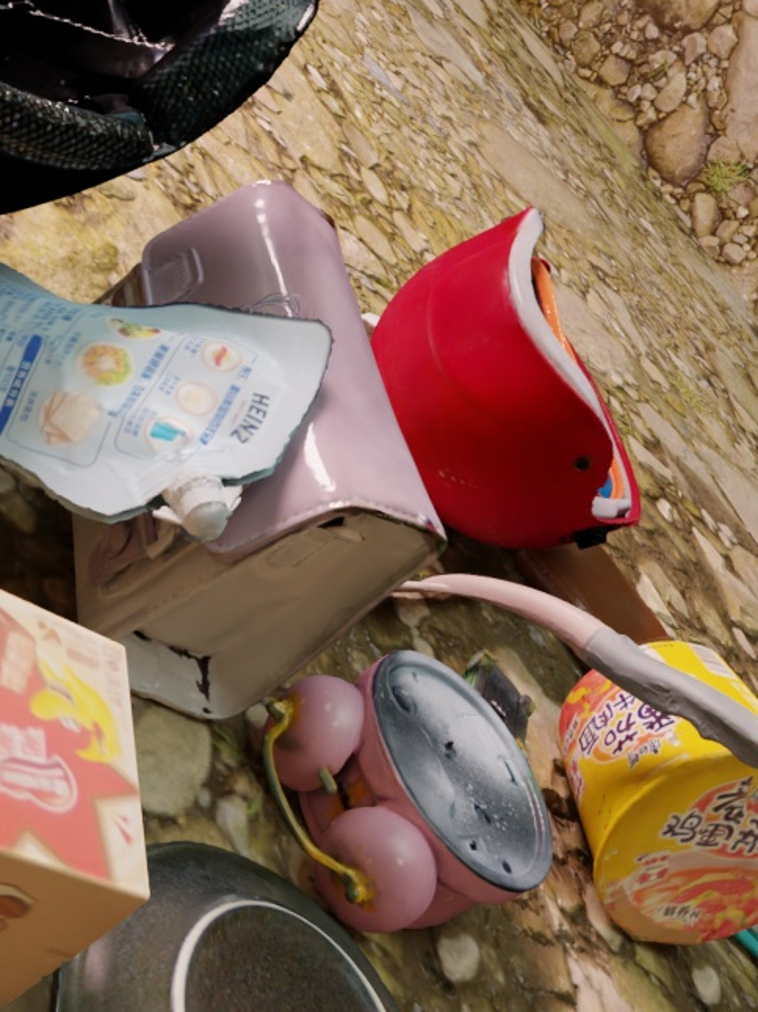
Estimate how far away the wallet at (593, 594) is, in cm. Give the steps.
Opposite edges: (515, 555), (669, 638)
Real span ~ 12.2 cm
Span in pixels = sqrt((669 - 515)**2 + (638 - 555)**2) = 175 px
Focal length ~ 1440 px
Depth = focal length * real span / span in pixels = 1440 * 12.2 / 175 = 100.4 cm
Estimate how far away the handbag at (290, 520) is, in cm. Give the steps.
Opposite edges: (257, 181), (257, 704)
Real span ~ 22.3 cm
Span in pixels = 704 - 181 = 523 px
Depth = focal length * real span / span in pixels = 1440 * 22.3 / 523 = 61.4 cm
